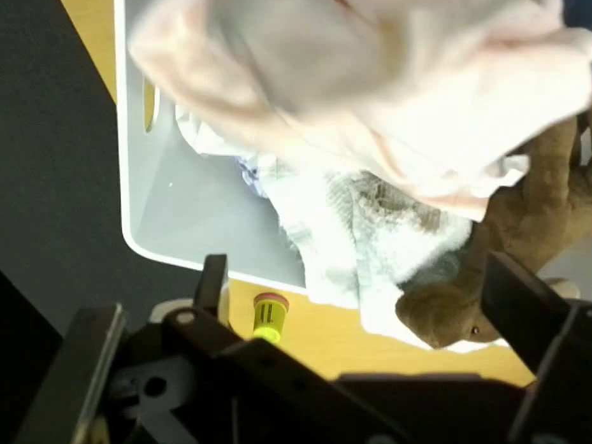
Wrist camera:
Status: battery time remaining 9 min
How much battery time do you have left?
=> I have 9 minutes of battery time left.
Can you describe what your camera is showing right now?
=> I'm looking down at a pale grey bin with several crumpled cloths in and over it, and a brown plush toy lies on the right. The bin is on a yellowish surface, with a small yellow item near its edge and a dark area to the left. Black gripper parts fill the bottom of the view.
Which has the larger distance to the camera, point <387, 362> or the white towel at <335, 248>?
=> point <387, 362>
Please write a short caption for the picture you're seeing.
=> A gripper's view of crumpled fabrics and a soft toy around a plastic bin.
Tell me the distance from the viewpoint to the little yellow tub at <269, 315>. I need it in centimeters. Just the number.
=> 64.8
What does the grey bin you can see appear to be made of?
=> It looks like smooth, moulded plastic.
